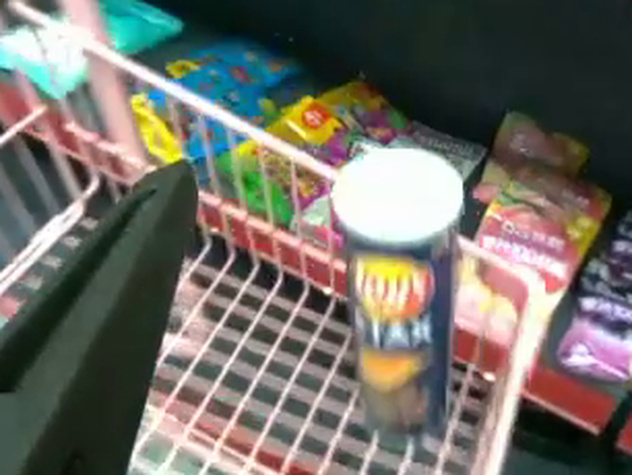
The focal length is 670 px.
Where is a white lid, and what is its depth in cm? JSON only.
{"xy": [397, 193], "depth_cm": 35.7}
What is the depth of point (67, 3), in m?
0.48
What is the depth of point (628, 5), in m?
0.70
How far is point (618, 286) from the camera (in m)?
0.73
